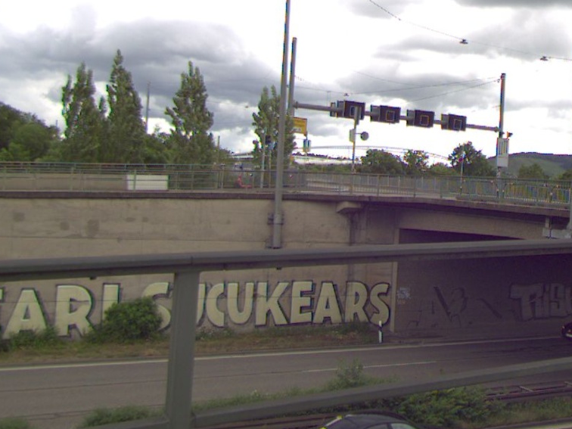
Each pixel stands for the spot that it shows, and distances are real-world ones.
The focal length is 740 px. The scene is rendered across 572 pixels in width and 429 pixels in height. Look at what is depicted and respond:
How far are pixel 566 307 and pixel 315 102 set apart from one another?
23085 mm

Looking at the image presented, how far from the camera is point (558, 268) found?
4262 centimetres

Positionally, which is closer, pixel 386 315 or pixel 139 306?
pixel 139 306

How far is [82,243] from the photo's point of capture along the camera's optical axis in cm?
3306

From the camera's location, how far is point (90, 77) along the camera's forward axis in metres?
43.5

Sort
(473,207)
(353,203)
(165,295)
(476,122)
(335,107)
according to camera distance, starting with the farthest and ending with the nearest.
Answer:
(476,122), (335,107), (353,203), (165,295), (473,207)

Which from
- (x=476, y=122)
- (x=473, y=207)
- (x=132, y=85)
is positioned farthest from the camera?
(x=476, y=122)

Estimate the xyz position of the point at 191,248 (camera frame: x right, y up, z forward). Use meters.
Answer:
(-4.09, -1.44, 34.67)

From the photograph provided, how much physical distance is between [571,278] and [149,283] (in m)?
24.7

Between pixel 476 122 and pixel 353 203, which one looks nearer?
pixel 353 203

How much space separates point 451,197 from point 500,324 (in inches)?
467

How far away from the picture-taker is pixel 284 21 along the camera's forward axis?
115 feet

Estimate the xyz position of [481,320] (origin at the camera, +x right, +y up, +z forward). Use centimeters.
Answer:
(1075, -563, 4008)

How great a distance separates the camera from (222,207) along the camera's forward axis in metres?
35.1

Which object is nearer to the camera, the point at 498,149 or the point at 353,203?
the point at 353,203

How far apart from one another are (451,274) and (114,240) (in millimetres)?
17283

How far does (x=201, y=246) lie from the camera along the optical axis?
34.8m

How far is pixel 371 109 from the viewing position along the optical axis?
5696 cm

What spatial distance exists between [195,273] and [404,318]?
11.2 m

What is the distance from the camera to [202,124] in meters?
45.7

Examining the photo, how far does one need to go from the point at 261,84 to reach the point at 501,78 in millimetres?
24283

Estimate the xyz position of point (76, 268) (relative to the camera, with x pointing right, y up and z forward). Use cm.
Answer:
(-851, -215, 3301)

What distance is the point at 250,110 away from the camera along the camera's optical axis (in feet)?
159
